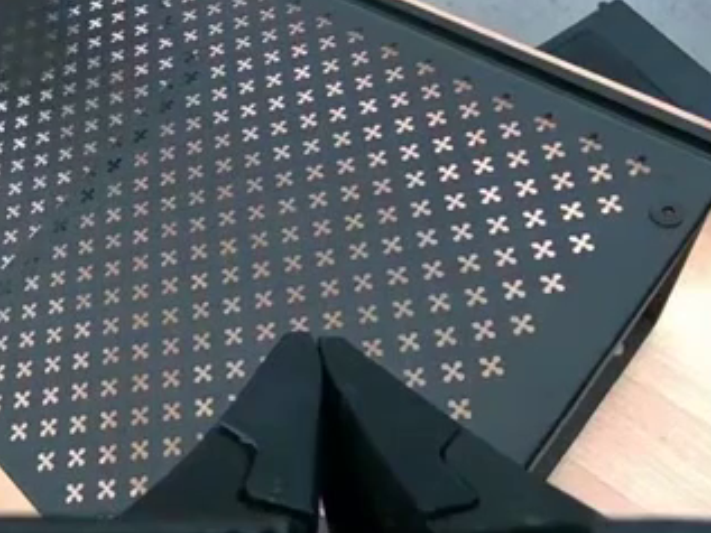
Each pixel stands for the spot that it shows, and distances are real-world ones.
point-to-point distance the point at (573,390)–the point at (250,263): 109 millimetres.
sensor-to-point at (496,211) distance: 242 millimetres.
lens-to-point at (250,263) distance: 251 millimetres.
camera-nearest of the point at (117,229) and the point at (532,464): The point at (532,464).
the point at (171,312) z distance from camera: 249 millimetres.
